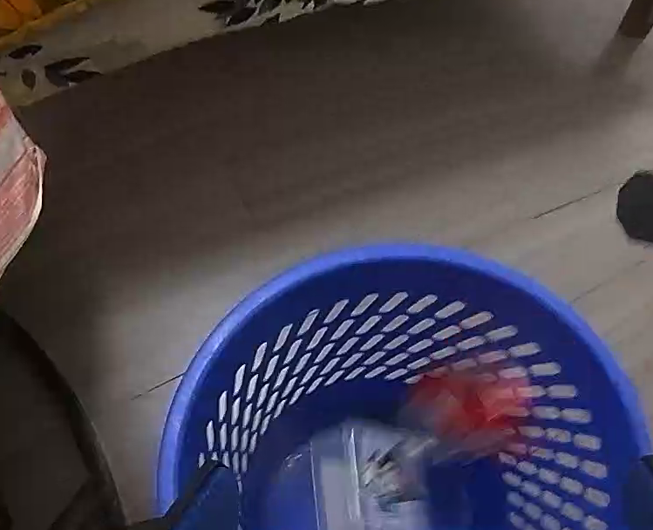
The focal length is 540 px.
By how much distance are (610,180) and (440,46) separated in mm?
321

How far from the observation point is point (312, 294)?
0.914 feet

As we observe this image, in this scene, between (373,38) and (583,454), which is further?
(373,38)

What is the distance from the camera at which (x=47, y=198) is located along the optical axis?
57.3 centimetres

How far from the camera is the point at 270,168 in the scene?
60.8 centimetres

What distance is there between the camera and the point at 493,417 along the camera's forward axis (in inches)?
11.68

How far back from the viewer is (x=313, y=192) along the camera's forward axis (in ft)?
1.952

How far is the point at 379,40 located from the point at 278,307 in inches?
23.61

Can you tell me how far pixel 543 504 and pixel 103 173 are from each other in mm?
570

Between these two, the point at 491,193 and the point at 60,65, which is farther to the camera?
the point at 491,193

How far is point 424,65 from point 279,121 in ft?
0.770

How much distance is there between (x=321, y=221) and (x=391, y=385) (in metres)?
0.224

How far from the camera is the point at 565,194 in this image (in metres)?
0.627

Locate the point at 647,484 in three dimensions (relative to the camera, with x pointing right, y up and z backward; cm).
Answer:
(6.1, -4.2, -8.3)

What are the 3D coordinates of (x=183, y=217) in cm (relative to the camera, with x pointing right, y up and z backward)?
(-15.7, 5.4, -57.0)

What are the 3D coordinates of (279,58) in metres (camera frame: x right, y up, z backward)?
(-0.074, 0.286, -0.705)

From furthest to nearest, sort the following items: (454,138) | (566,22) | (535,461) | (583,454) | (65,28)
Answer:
1. (566,22)
2. (454,138)
3. (65,28)
4. (535,461)
5. (583,454)

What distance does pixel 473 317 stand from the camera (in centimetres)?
31.0

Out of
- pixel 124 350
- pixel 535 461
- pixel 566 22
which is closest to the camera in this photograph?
pixel 535 461

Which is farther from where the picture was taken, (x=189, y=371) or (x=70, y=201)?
(x=70, y=201)

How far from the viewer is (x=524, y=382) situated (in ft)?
1.031

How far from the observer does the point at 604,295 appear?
0.558 meters

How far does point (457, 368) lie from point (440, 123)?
0.411 metres
